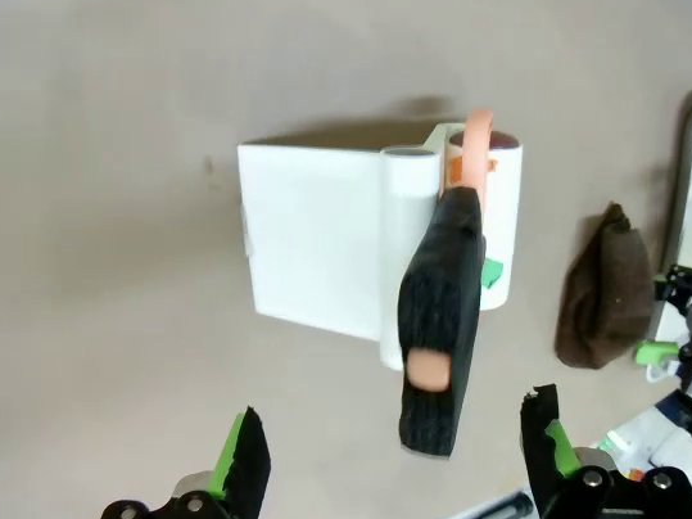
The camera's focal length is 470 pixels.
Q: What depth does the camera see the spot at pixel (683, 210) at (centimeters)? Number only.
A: 39.3
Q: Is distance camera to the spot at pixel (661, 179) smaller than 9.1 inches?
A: nope
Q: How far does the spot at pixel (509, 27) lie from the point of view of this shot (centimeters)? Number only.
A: 27.1
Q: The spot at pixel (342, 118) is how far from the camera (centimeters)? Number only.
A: 25.7
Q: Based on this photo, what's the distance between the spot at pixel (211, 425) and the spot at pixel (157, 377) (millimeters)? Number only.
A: 57
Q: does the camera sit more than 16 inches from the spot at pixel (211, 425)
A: nope
